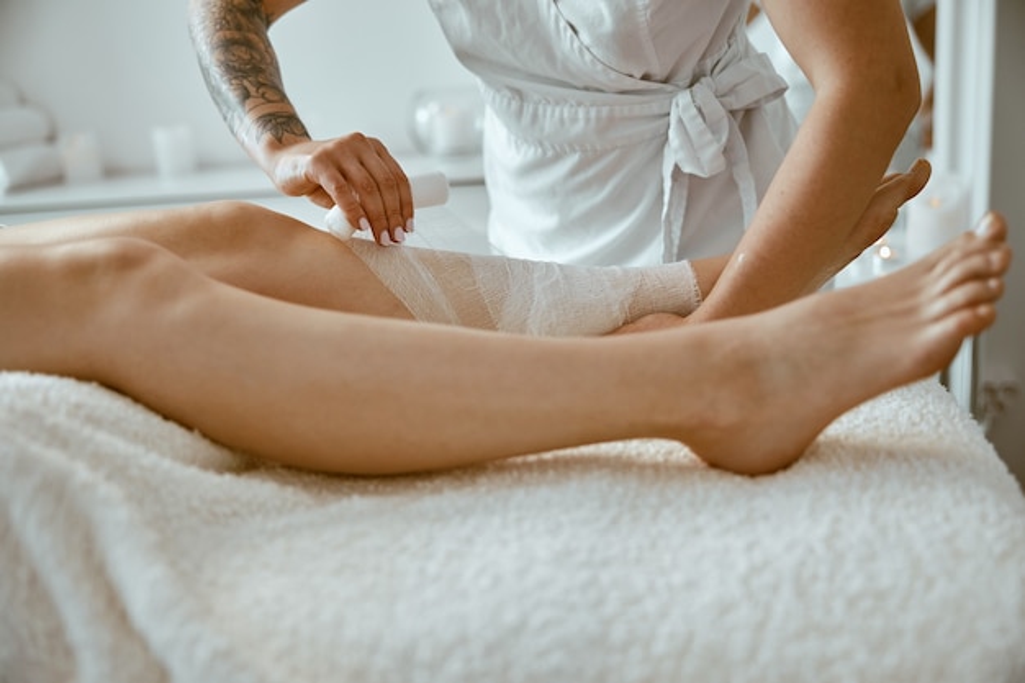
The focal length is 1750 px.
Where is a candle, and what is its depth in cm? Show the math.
Location: (935, 215)
Edges: (911, 257), (957, 179)
Size in pixels = √((957 − 911)² + (257 − 179)²) = 91 px
Physical size ≈ 9.0 cm
Distance from the camera = focal length × physical size / size in pixels = 1750 × 9.0 / 91 = 173.1 cm
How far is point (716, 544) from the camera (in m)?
0.888
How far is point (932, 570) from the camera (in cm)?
87.3
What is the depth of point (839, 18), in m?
1.160
